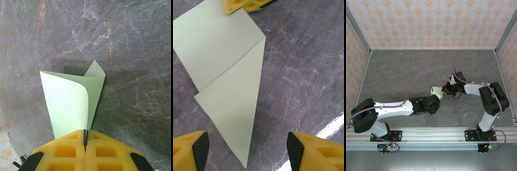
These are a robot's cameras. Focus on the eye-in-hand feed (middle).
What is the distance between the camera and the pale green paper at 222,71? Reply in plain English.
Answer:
In this image, the depth of the pale green paper at 222,71 is roughly 16.1 cm.
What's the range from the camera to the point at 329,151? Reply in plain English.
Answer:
From the lens, the point at 329,151 is about 7.4 cm away.
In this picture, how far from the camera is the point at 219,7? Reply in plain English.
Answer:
The distance between the lens and the point at 219,7 is 16.6 cm.
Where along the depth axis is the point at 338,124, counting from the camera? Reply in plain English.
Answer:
The distance from the camera to the point at 338,124 comes out to 15.9 cm.
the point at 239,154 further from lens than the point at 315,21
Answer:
Nope.
